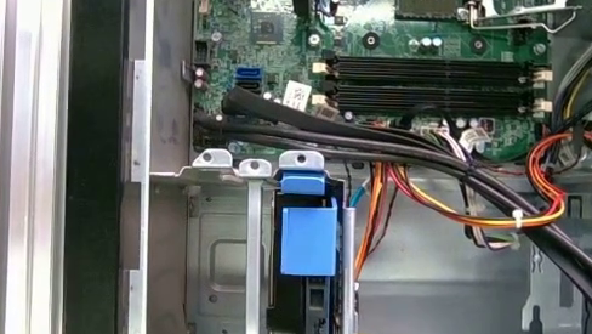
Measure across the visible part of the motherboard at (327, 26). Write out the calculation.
Actual span ~ 23.6 cm
Opposite edges: (195, 25), (538, 28)
Apparent span = sqrt((538 - 195)**2 + (28 - 25)**2) = 343 px
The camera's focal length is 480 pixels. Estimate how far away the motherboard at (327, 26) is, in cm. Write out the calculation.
Distance from the camera = focal length * actual span / apparent span = 480 * 23.6 / 343 = 33.0 cm
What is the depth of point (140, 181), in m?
0.17
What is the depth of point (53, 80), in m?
0.34
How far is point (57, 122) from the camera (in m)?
0.34
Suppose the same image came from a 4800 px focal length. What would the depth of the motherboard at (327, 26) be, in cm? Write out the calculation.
Distance from the camera = focal length * actual span / apparent span = 4800 * 23.6 / 343 = 330.3 cm
